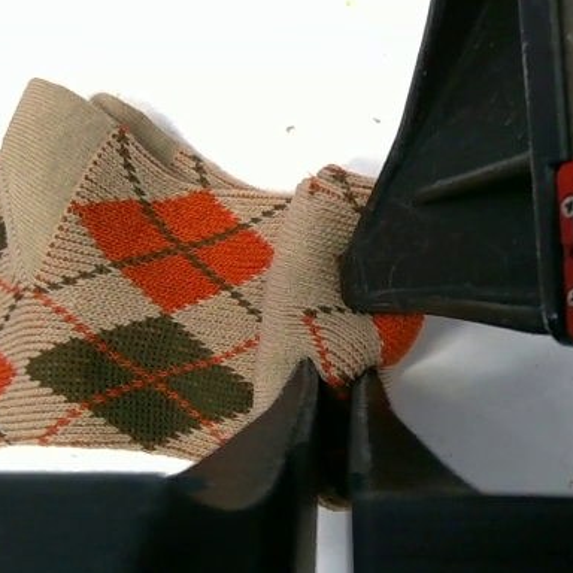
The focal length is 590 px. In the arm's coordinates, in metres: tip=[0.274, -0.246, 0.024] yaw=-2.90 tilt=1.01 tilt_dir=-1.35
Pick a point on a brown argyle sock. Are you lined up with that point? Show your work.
Brown argyle sock: pixel (102, 293)
Spot straight below the gripper: (343, 377)
Gap right in the image ~ -0.071 m
Gap up in the image ~ 0.023 m
Image right, in the arm's axes = (cos(yaw), sin(yaw)) = (cos(-2.90), sin(-2.90)) = (-0.971, -0.239)
Image up, in the arm's axes = (-sin(yaw), cos(yaw)) = (0.239, -0.971)
Move = gap right * image right + gap up * image up = -0.071 * (-0.971, -0.239) + 0.023 * (0.239, -0.971) = (0.074, -0.005) m
New position = tip + move = (0.274, -0.246) + (0.074, -0.005) = (0.348, -0.251) m
Length of the move = sqrt(0.074**2 + (-0.005)**2) = 0.074 m
Lined up (within 0.02 m)? 0.074 >= 0.02, so no
